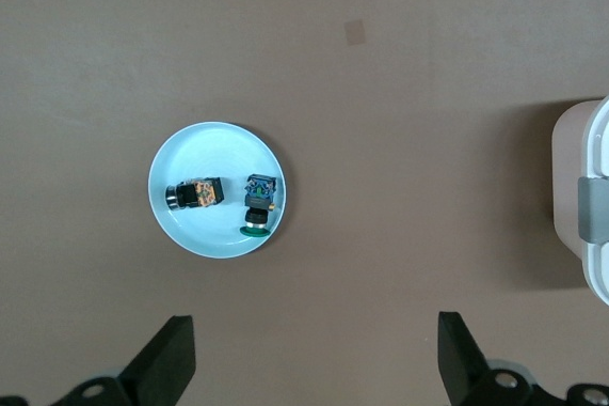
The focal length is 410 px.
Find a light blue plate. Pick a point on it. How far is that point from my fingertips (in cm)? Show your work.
Where the fingertips would meet: at (318, 321), depth ≈ 16.4 cm
Light blue plate: at (207, 150), depth ≈ 55.6 cm
Ahead = object depth - fingertip depth = 55.6 - 16.4 = 39.2 cm
Right of the fingertips ≈ -17.4 cm
Down from the fingertips ≈ -8.2 cm
Distance = √(ahead² + right² + down²) = √(39.2² + (-17.4)² + (-8.2)²) = 43.7 cm
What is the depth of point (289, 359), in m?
0.598
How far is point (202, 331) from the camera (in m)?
0.599
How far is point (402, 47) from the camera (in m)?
0.525
